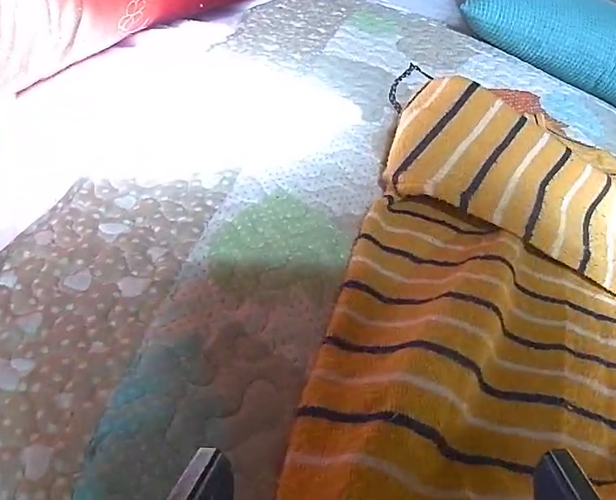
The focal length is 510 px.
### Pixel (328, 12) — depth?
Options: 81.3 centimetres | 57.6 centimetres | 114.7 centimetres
57.6 centimetres

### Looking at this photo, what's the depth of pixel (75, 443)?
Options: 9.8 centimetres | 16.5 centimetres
16.5 centimetres

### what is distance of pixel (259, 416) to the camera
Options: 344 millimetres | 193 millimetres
193 millimetres

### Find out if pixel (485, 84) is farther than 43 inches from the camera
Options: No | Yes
No

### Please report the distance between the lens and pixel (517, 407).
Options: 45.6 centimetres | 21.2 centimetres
21.2 centimetres

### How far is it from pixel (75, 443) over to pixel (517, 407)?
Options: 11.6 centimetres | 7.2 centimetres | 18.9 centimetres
18.9 centimetres

